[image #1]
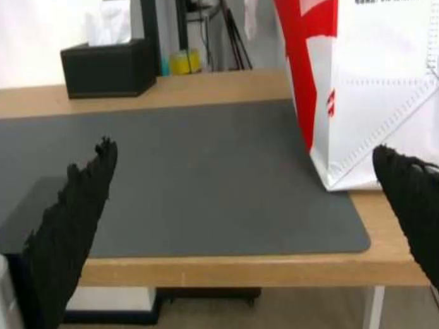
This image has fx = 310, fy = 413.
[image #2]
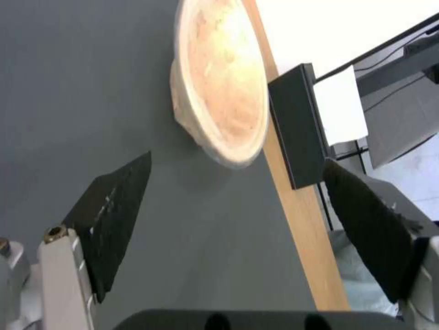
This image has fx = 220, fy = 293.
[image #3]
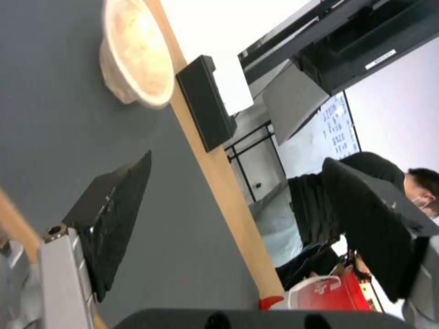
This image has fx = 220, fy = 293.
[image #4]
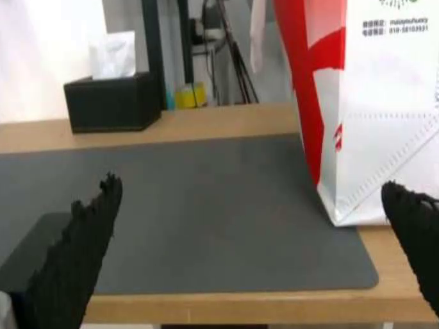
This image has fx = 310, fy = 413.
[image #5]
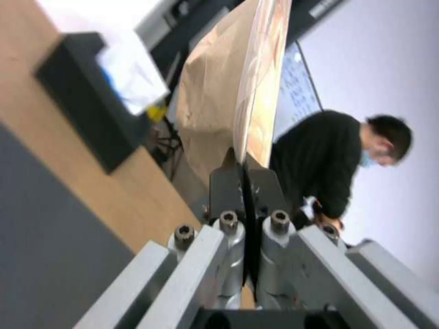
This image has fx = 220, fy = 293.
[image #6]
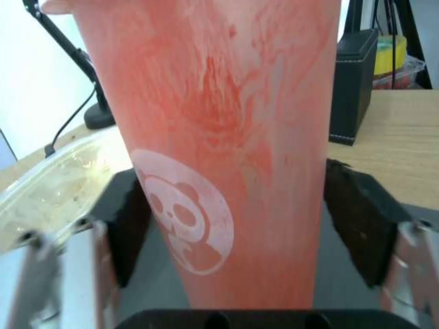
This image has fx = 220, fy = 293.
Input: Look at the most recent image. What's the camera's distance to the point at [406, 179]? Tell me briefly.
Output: Estimated at 24.0 centimeters.
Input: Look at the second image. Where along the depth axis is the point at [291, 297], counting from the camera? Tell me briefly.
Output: 41.2 centimeters from the camera.
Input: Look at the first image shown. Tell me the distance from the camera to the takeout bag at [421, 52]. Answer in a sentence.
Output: It's 30.5 centimeters away.
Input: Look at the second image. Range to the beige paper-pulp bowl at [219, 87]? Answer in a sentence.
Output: The beige paper-pulp bowl at [219, 87] sits about 29.8 centimeters away.
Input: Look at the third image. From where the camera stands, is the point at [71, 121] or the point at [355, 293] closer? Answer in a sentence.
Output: The point at [71, 121] is in front.
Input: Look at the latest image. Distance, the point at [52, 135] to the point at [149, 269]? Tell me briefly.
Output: Roughly 85.0 centimeters in a straight line.
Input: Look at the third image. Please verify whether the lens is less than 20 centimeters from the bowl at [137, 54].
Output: no
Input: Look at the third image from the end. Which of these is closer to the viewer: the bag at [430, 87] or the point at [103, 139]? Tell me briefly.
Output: the bag at [430, 87]
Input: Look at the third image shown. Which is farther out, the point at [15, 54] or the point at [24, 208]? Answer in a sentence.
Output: The point at [15, 54] is more distant.
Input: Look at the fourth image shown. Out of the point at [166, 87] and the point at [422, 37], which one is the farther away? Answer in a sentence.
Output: The point at [166, 87] is further.
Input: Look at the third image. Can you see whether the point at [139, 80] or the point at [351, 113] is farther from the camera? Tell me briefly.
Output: Looks like the point at [351, 113].
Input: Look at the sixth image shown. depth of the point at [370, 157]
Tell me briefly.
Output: 27.8 centimeters or so.
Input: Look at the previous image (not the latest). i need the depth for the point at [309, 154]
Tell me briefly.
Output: Close to 108.2 centimeters.
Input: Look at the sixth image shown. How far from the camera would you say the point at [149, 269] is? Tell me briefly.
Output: About 22.3 centimeters from the camera.
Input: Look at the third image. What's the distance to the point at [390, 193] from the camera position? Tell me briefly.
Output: 8.9 centimeters from the camera.
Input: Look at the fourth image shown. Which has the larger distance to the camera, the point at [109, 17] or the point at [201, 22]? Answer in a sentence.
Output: The farther one is the point at [201, 22].
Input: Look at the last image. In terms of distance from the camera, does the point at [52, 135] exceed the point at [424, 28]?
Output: no
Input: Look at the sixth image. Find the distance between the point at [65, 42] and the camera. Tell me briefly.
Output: Roughly 57.6 centimeters from the viewpoint.
